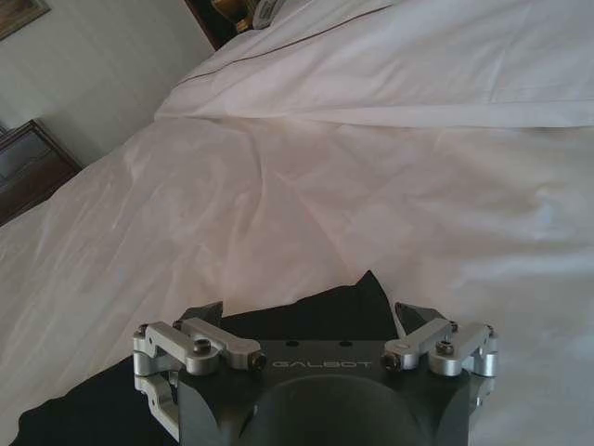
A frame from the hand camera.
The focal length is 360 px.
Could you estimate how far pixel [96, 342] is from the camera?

411 millimeters

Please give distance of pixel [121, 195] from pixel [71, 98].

2670 millimeters

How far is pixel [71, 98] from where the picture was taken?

2869 millimeters

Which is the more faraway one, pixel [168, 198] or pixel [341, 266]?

pixel [168, 198]

